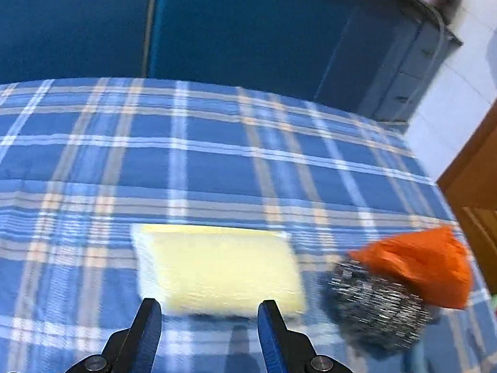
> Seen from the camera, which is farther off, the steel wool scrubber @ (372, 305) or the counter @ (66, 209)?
The counter is more distant.
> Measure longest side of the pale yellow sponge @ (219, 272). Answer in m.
0.086 metres end to end.
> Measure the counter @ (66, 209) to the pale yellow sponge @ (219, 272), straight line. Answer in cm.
It's about 10.7 centimetres.
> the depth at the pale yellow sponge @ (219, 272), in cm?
It's roughly 14.7 centimetres from the lens.
